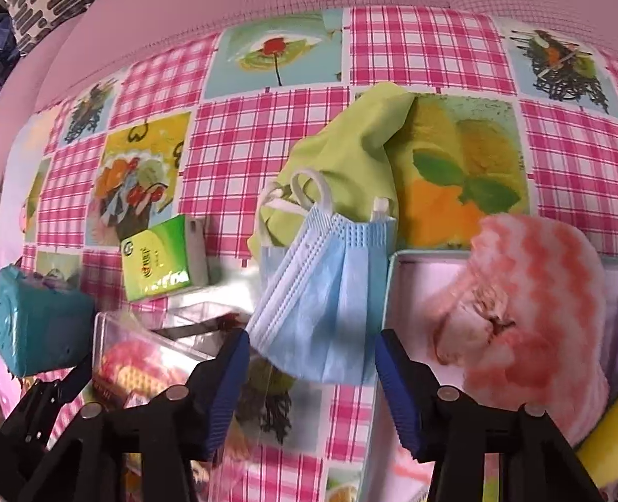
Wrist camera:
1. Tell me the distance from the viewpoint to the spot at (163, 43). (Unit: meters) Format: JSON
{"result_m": 0.28}
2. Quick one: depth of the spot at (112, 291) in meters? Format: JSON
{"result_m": 0.22}
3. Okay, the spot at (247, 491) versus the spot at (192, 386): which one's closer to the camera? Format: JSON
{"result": "spot at (192, 386)"}
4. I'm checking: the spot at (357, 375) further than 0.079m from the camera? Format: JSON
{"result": true}
